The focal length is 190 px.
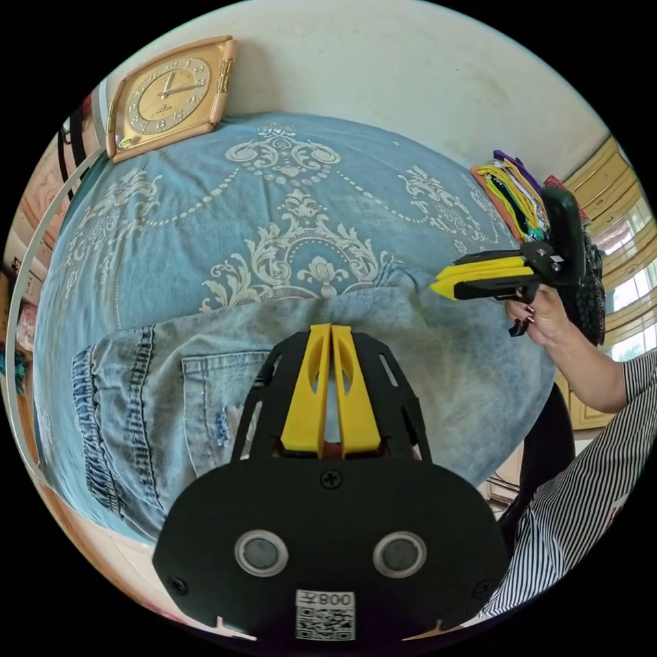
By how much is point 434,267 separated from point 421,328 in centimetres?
15.0

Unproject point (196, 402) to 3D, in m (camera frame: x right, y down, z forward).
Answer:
(-0.112, 0.056, 0.130)

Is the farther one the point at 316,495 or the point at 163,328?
the point at 163,328

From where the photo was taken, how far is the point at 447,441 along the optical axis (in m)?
0.211

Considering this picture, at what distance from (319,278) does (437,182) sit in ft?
1.834

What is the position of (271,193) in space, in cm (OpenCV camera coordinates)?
(-10.2, -23.7, 26.2)

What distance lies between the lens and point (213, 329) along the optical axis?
6.36 inches

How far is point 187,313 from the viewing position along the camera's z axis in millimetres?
188

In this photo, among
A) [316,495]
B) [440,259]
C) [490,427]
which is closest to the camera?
[316,495]

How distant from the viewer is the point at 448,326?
0.263m

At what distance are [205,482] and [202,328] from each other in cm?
15.6

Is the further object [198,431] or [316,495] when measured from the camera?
[198,431]

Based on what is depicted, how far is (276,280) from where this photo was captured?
8.96 inches

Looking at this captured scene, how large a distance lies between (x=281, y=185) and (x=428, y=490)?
404 mm

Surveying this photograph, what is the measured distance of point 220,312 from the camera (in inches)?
6.86

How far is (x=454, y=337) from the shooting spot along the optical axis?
0.261 meters

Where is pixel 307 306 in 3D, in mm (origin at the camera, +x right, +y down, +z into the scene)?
(-24, -29, 190)

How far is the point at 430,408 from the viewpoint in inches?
8.54

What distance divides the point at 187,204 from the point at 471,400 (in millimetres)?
549

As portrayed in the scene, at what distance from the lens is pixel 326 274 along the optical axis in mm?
248

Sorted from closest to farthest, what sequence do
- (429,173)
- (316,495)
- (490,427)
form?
(316,495) → (490,427) → (429,173)

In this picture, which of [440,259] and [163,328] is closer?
[163,328]

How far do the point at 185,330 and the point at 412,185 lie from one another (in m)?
0.559
